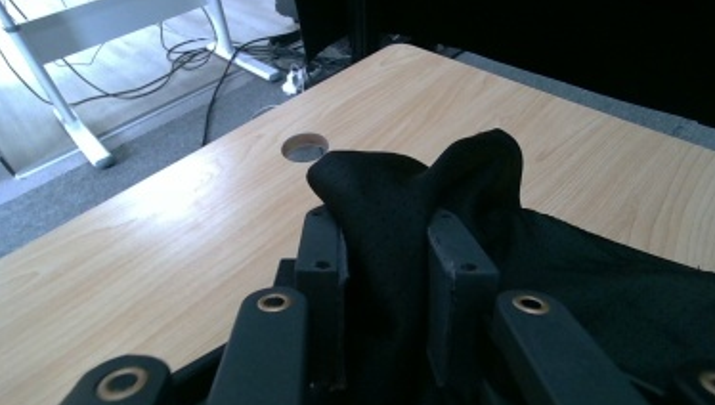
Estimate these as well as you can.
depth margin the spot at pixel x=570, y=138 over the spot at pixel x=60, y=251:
79 millimetres
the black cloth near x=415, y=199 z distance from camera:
108 millimetres
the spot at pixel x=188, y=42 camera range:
2150 millimetres
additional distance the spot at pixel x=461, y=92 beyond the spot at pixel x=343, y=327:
414 millimetres
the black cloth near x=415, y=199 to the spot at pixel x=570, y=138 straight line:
380 millimetres
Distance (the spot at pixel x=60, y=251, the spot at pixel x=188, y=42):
2101 millimetres
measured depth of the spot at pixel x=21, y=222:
1281 millimetres
